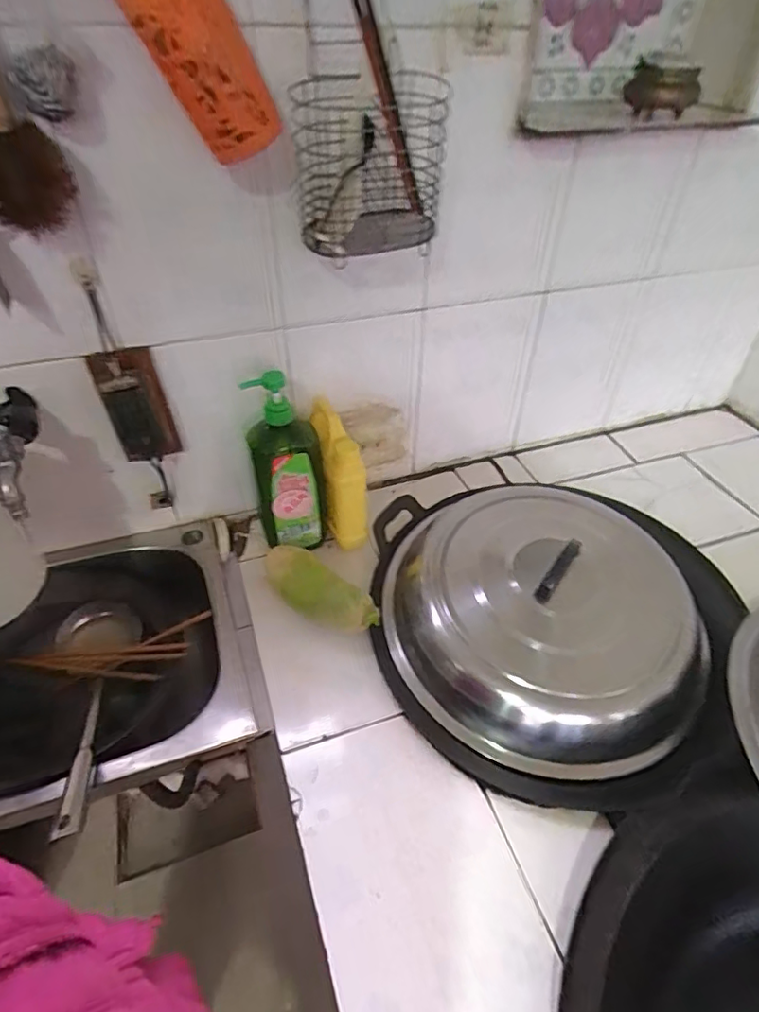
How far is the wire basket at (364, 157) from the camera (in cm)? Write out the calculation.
Opposite edges: (358, 73), (358, 257)
Real span ≈ 19.1 cm
Span in the image = 257 - 73 = 184 px
Focal length ≈ 550 px
Distance from the camera = focal length · real span / span in the image = 550 · 19.1 / 184 = 57.1 cm
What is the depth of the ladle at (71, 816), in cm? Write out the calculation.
Opposite edges: (124, 604), (49, 839)
Real span ≈ 29.6 cm
Span in the image = √((124 - 49)² + (839 - 604)²) = 247 px
Distance from the camera = focal length · real span / span in the image = 550 · 29.6 / 247 = 65.9 cm
